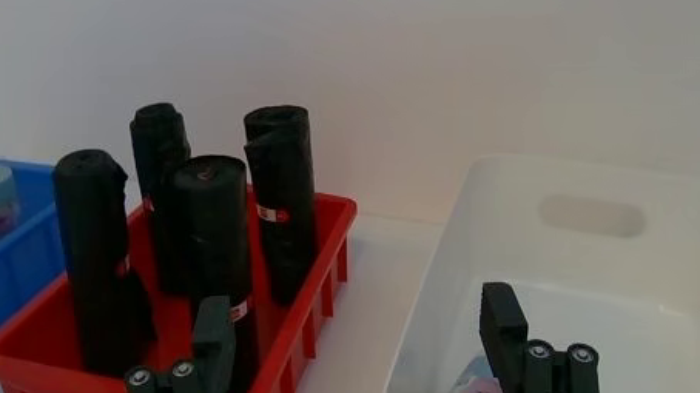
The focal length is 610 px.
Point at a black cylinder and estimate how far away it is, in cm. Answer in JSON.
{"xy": [278, 130], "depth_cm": 42.9}
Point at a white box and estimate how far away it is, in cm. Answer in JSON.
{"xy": [651, 268], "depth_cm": 47.0}
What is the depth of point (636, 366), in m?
0.424
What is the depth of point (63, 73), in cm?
67.2
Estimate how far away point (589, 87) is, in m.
0.522
